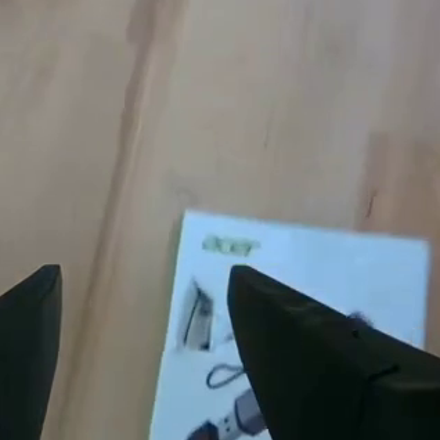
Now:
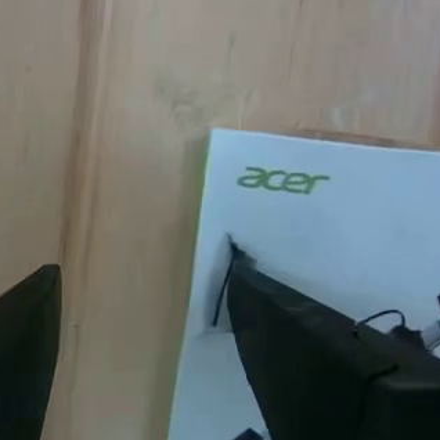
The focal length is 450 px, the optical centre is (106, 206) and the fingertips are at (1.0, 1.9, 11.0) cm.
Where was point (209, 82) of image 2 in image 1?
[201, 181]
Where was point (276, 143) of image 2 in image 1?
[227, 221]
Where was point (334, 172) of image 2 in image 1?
[263, 242]
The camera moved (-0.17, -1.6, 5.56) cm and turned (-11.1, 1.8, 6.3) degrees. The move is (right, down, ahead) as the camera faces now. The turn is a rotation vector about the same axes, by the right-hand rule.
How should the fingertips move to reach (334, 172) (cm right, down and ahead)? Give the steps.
In image 1: (263, 242)
Lens distortion: small
Without the rotation = (263, 242) rotated by (11.1, -1.8, -6.3) degrees = (247, 138)
Shift in x = 247 - 334 = -87 px
Pixels from centre = 247 - 106 = 141 px
Depth = (focal length × move right - pixels from centre × move ahead) / shift = (450 × (-0.17) - 141 × 5.56) / (-87) = (-76.5 - 783.96) / (-87) = -860.46 / (-87) = 9.9 cm
Right of the camera = (x - centre x) × depth / focal length = (334 - 106) × 9.9 / 450 = 5.0 cm
Down from the camera = (y - centre y) × depth / focal length = (172 - 206) × 9.9 / 450 = -0.7 cm
From the fingertips = (right, down, depth) - fingertips = (5.0, -0.7, 9.9) - (1.0, 1.9, 11.0) = (4.0, -2.6, -1.1) cm
Between the fingers? no
